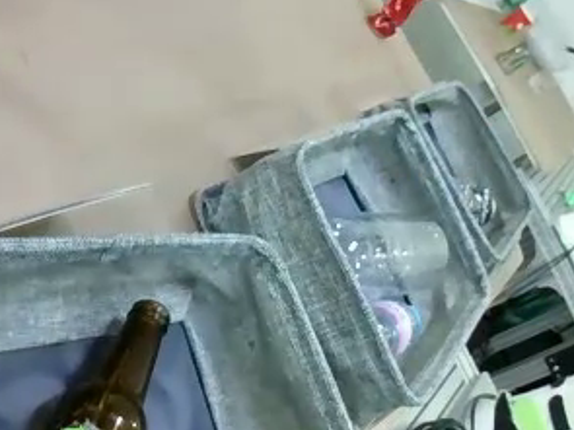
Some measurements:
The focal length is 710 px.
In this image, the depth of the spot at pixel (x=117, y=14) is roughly 606 millimetres.
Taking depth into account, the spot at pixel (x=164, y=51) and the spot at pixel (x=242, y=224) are 202 millimetres apart.
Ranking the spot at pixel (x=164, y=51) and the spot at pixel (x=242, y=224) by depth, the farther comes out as the spot at pixel (x=164, y=51).
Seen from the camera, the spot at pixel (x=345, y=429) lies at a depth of 450 millimetres.
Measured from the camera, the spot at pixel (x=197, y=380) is 479 millimetres away.
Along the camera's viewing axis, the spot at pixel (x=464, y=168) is 1050 millimetres out.
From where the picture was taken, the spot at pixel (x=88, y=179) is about 491 millimetres away.
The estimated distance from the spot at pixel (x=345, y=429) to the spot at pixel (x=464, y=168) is 676 millimetres.
